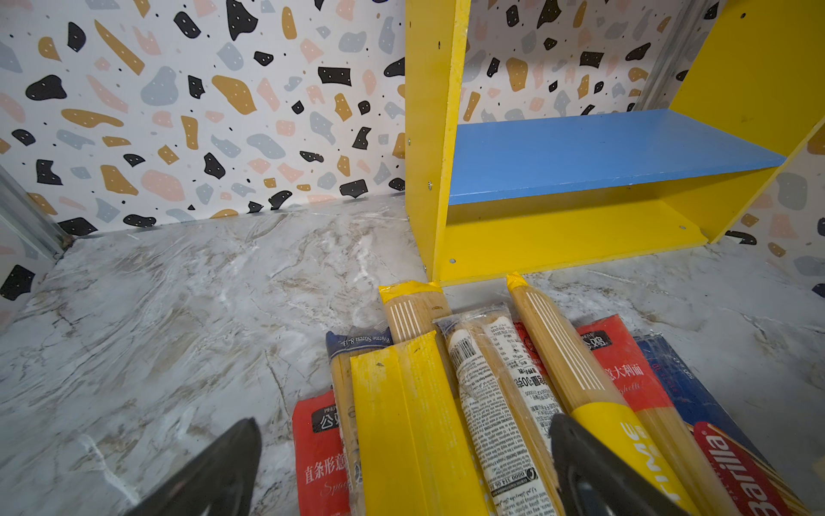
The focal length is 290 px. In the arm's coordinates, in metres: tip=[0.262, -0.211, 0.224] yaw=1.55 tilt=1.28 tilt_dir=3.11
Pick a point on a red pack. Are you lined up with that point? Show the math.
Red pack: at (319, 446)
Spot straight below the gripper: below the picture
Offset right in the picture ~ -0.071 m
Offset up in the picture ~ 0.058 m
Picture right, in the arm's axes = (cos(yaw), sin(yaw)) = (cos(1.55), sin(1.55)) = (0.021, 1.000)
Picture up, in the arm's axes = (-sin(yaw), cos(yaw)) = (-1.000, 0.021)
Move = offset right * picture right + offset up * picture up = -0.071 * (0.021, 1.000) + 0.058 * (-1.000, 0.021) = (-0.059, -0.070) m
Target = tip + move = (0.262, -0.211) + (-0.059, -0.070) = (0.203, -0.281) m
Length of the move = sqrt((-0.059)**2 + (-0.070)**2) = 0.092 m
Lined up (within 0.02 m)? 0.092 >= 0.02, so no
